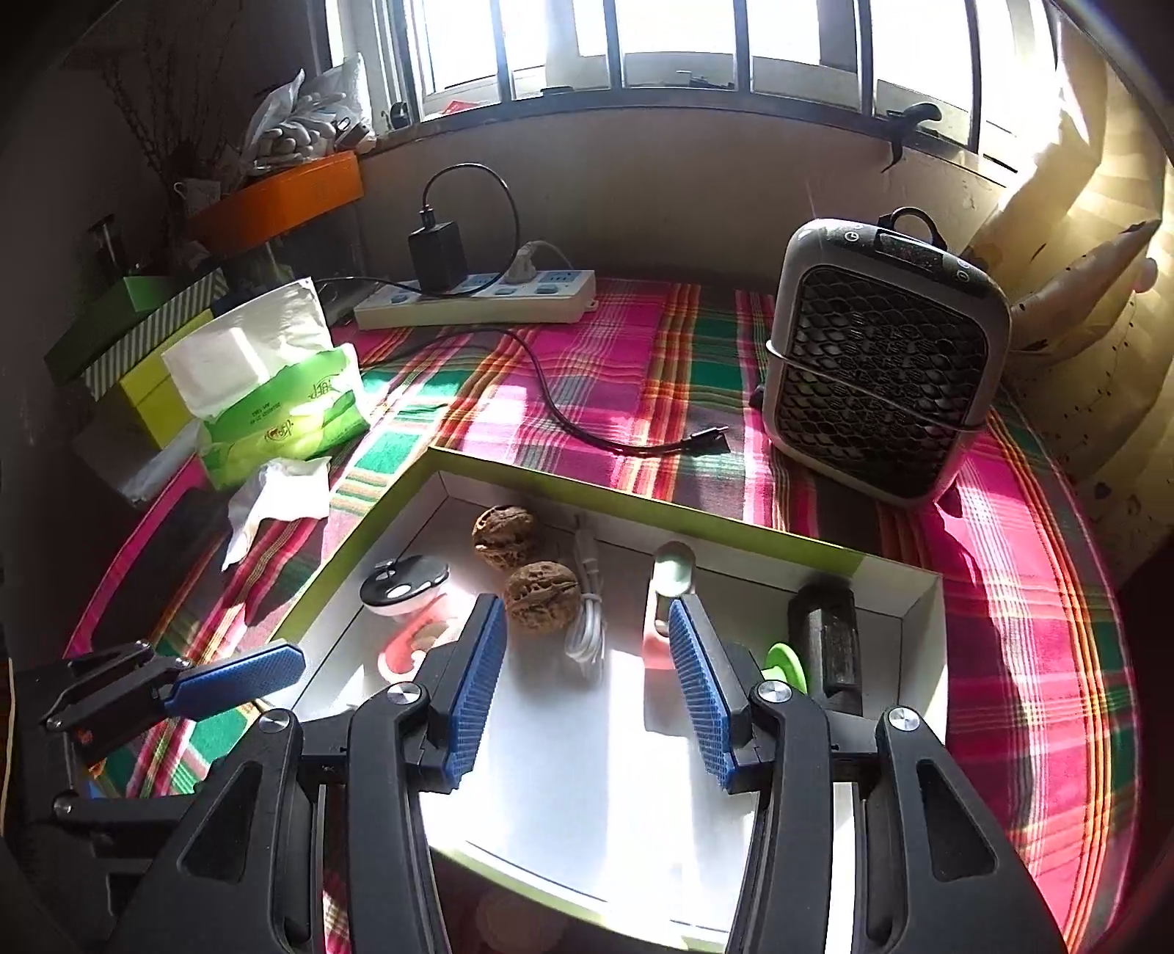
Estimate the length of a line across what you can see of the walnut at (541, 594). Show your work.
Physical size ≈ 2.7 cm
Edge pixels: (533, 563), (551, 631)
Size in the image = sqrt((551 - 533)^2 + (631 - 563)^2) = 70 px
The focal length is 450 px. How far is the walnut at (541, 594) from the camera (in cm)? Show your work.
Depth = focal length * physical size / size in the image = 450 * 2.7 / 70 = 17.4 cm
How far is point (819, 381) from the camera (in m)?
0.185
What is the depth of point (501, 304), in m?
0.370
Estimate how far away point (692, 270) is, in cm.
45.6
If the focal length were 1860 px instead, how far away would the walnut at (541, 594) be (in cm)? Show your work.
Depth = focal length * physical size / size in the image = 1860 * 2.7 / 70 = 71.7 cm
